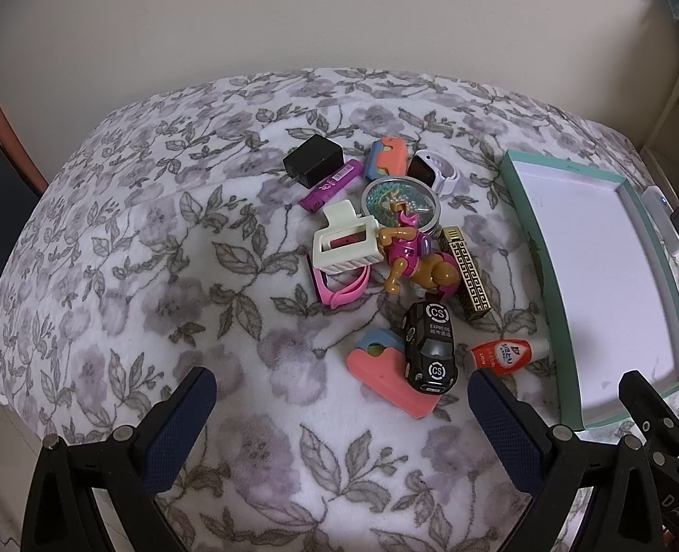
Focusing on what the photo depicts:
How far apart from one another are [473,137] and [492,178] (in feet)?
0.243

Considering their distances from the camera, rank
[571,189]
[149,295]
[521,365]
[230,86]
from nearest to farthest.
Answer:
[521,365] → [149,295] → [571,189] → [230,86]

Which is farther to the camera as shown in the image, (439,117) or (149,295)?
(439,117)

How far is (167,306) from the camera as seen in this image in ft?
0.815

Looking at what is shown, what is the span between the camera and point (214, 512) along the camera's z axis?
16.2 cm

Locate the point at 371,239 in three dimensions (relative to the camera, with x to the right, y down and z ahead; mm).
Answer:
(23, -26, 210)

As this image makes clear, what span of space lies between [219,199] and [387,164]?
18.4 cm

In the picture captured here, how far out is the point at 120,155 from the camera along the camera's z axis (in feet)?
1.303

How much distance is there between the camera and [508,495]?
0.153 metres

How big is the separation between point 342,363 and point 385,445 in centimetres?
7.0

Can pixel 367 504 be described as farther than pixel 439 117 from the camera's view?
No

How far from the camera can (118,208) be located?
32.5 cm

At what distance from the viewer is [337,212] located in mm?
226

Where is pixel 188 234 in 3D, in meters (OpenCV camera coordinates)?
(-0.160, -0.045, 0.286)

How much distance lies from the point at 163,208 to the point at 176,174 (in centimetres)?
7.3

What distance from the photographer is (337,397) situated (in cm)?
20.5

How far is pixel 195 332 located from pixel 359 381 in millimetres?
146

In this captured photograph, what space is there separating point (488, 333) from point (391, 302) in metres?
0.086

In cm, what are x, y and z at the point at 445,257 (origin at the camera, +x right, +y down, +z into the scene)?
(8.0, -1.4, 21.5)

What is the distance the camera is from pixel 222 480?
175 millimetres

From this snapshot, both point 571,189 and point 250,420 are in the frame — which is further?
point 571,189

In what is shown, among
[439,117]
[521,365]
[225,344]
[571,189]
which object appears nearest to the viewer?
[521,365]

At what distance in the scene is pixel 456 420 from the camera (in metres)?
0.189
